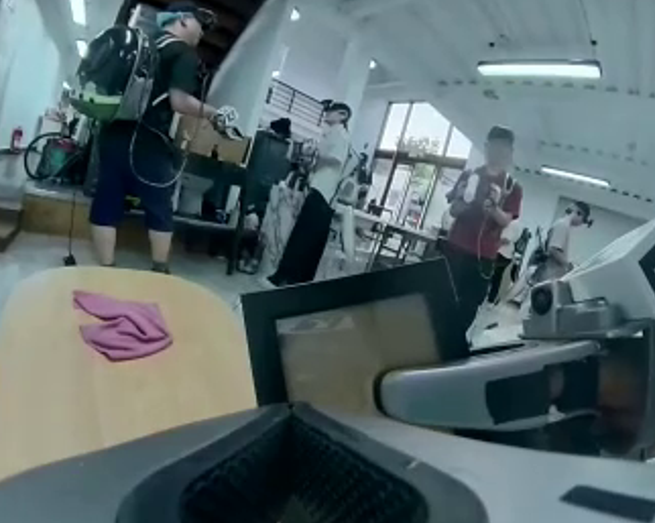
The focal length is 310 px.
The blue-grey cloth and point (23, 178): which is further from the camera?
not in this picture
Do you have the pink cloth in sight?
yep
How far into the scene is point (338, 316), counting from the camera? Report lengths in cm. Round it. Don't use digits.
fifteen centimetres
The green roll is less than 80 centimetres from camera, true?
no green roll visible
